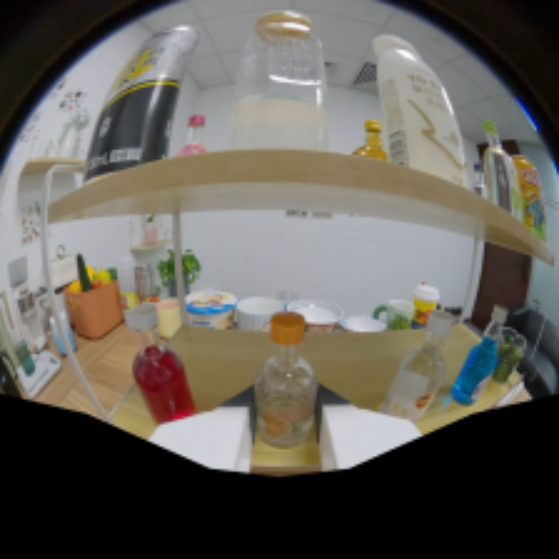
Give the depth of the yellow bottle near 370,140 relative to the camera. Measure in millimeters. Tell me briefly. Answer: The camera is separated from the yellow bottle near 370,140 by 172 millimeters.
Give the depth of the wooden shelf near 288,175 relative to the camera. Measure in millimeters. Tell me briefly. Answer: The camera is separated from the wooden shelf near 288,175 by 62 millimeters.
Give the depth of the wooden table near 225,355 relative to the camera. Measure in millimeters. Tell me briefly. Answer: The camera is separated from the wooden table near 225,355 by 234 millimeters.
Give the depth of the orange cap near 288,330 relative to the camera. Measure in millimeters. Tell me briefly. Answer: The camera is separated from the orange cap near 288,330 by 90 millimeters.
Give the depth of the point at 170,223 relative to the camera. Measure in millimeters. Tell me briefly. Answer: The camera is separated from the point at 170,223 by 1590 millimeters.
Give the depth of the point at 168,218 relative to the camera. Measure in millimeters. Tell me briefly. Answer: The camera is separated from the point at 168,218 by 1540 millimeters.
